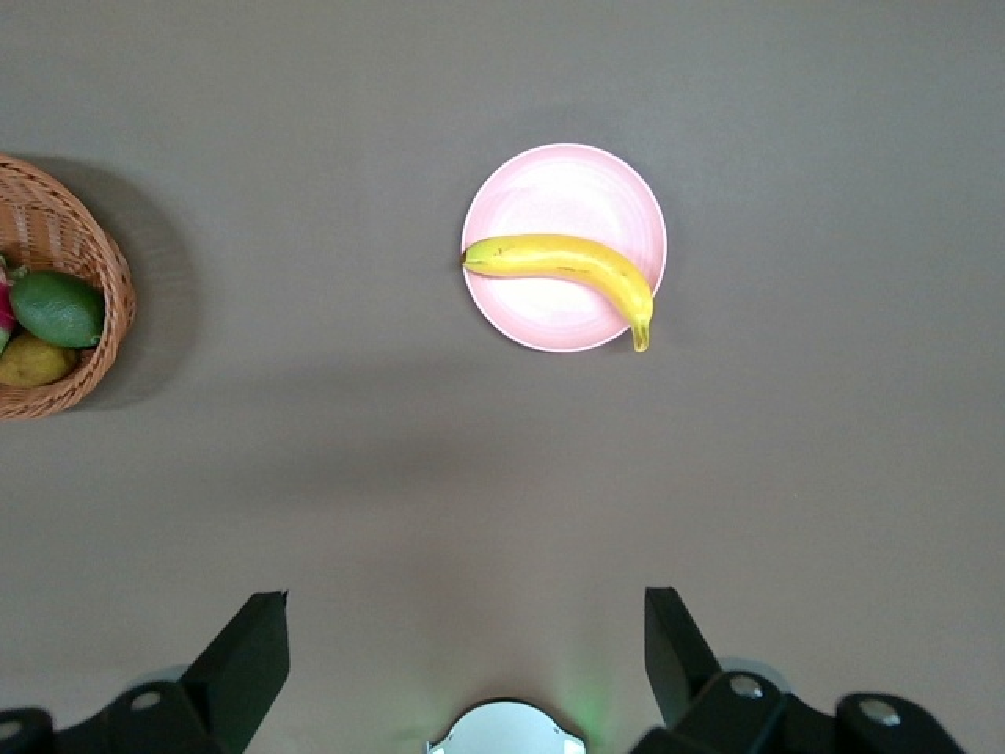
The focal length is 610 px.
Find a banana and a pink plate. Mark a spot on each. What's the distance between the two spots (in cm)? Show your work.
Banana: pixel (531, 255), depth ~ 57.0 cm
Pink plate: pixel (573, 189), depth ~ 59.1 cm
Difference across the image ~ 8.1 cm
Depth difference = 59.1 - 57.0 = 2.1 cm
Total distance = sqrt(difference across the image**2 + depth difference**2) = sqrt(8.1**2 + 2.1**2) = 8.4 cm
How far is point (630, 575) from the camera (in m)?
0.682
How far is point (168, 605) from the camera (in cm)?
69.3
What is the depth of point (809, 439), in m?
0.649
